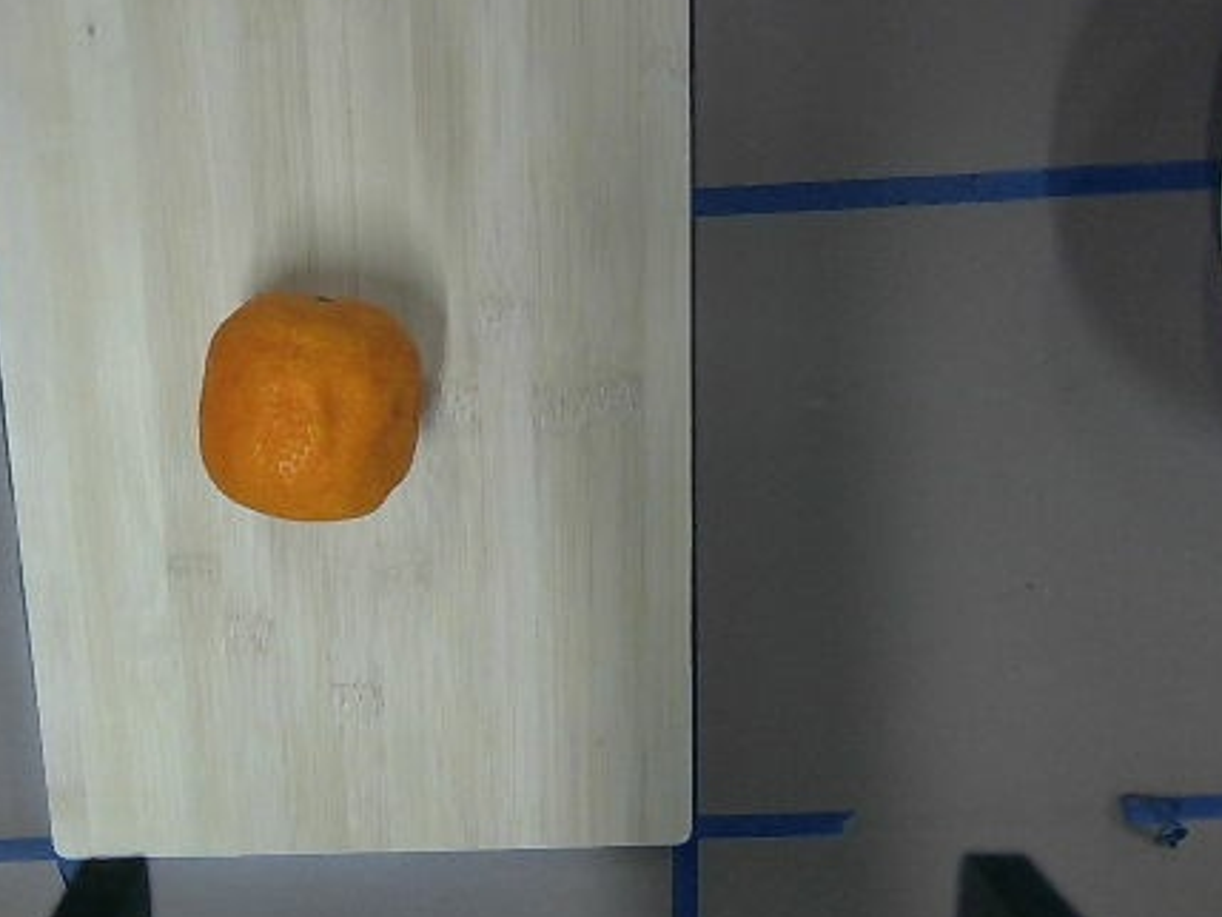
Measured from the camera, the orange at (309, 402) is 0.40 m away.
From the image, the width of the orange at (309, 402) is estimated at 0.07 m.
